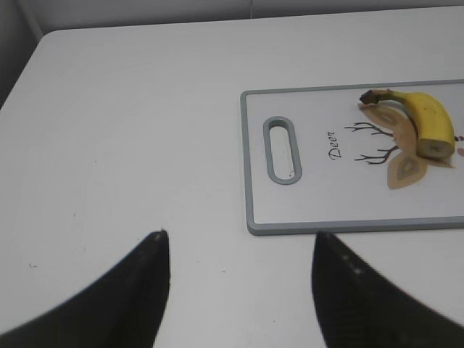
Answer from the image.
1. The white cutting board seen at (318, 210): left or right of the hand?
right
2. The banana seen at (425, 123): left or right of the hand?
right
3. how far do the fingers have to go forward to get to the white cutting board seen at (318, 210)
23.9 centimeters or so.
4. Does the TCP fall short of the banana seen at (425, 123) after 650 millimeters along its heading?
Nope
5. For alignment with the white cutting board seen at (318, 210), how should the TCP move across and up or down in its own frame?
You'd move 8.7 centimeters right and 10.9 centimeters down.
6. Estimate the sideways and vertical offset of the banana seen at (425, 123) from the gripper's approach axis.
You'd move 21.8 centimeters right and 3.0 centimeters down.
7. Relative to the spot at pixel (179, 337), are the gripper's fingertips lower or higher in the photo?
In the photo, the gripper's fingertips appear higher than the spot at pixel (179, 337).
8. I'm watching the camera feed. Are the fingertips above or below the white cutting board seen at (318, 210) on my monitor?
In the picture, the fingertips are below the white cutting board seen at (318, 210).
